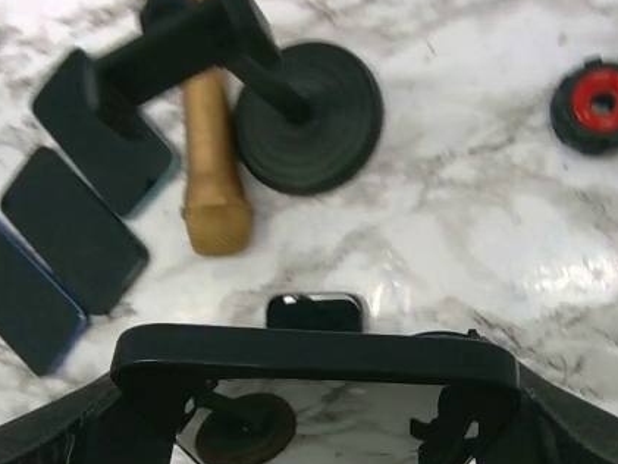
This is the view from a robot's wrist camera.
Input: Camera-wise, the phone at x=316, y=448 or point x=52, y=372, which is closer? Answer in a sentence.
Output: The phone at x=316, y=448 is nearer the lens.
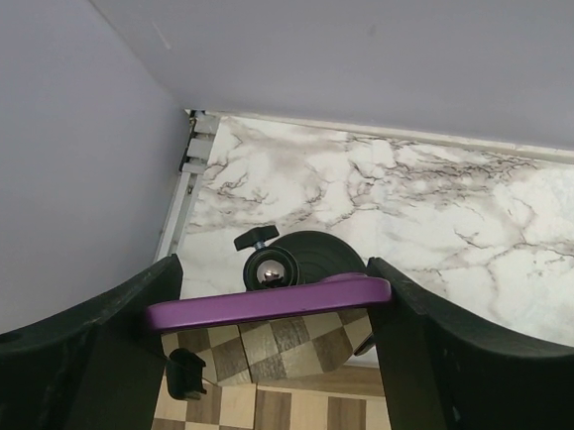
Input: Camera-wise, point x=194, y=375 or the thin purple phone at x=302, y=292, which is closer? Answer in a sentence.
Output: The thin purple phone at x=302, y=292 is nearer the lens.
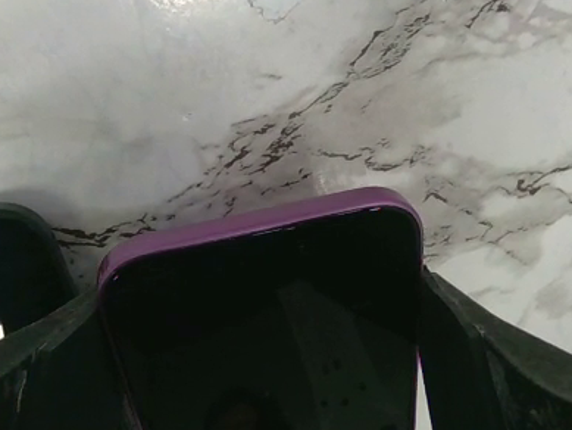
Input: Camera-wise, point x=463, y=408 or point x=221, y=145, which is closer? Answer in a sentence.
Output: Point x=463, y=408 is nearer the lens.
